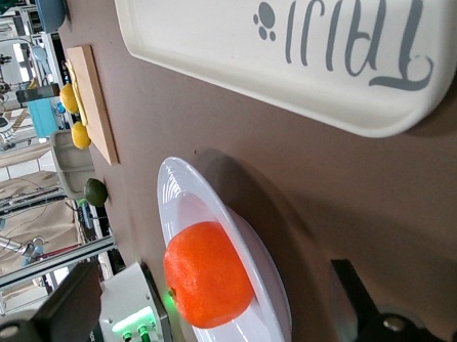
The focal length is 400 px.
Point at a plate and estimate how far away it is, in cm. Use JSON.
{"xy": [255, 338], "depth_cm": 30.6}
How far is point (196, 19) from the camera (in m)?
0.273
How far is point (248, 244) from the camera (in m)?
0.253
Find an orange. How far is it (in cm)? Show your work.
Position in the image: (208, 280)
Edges: (184, 230), (226, 322)
Span in pixels = √((226 - 184)² + (322 - 230)²) = 101 px
Real span ≈ 6.9 cm
Distance = focal length × real span / span in pixels = 400 × 6.9 / 101 = 27.3 cm
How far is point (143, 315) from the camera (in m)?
0.763
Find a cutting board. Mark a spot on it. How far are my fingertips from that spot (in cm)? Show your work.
Where the fingertips would meet: at (215, 266), depth ≈ 16.4 cm
Cutting board: at (80, 56), depth ≈ 79.5 cm
Ahead = object depth - fingertip depth = 79.5 - 16.4 = 63.1 cm
Right of the fingertips ≈ -31.3 cm
Down from the fingertips ≈ -19.2 cm
Total distance = √(ahead² + right² + down²) = √(63.1² + (-31.3)² + (-19.2)²) = 73.0 cm
